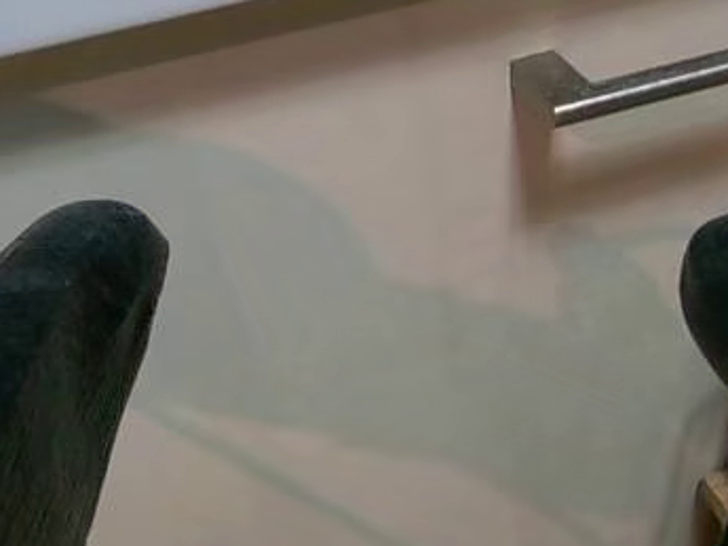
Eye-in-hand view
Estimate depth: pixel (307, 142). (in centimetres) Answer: approximately 24.9 centimetres
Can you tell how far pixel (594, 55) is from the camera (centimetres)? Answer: approximately 25.4 centimetres
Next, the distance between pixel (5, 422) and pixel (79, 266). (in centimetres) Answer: approximately 2.1 centimetres
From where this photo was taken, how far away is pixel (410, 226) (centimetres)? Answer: approximately 28.3 centimetres
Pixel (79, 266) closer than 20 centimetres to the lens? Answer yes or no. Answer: yes
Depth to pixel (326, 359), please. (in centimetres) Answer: approximately 31.3 centimetres
